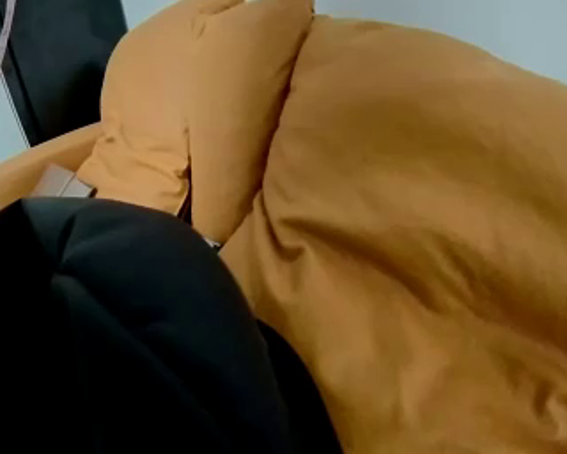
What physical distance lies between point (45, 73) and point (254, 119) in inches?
28.60

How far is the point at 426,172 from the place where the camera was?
178 mm

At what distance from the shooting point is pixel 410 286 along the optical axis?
0.567 feet

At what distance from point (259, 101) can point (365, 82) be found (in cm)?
13.7

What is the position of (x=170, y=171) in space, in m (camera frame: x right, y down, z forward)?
(-0.172, -0.096, 0.411)

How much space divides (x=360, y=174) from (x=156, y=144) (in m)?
0.347

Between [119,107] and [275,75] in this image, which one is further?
[119,107]

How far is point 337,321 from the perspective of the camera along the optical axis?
17.4cm

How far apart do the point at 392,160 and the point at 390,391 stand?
0.145 metres

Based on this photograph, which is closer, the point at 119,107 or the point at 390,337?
the point at 390,337

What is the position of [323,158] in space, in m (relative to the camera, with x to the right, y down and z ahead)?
(0.033, -0.055, 0.232)

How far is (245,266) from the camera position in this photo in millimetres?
243

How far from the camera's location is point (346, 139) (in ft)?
0.723

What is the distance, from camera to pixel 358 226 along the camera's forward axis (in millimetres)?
196

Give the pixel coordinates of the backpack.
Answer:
(103,343)

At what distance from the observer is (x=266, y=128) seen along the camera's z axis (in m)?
0.323

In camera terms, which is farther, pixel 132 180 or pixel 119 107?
pixel 119 107

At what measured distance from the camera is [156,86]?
409 mm
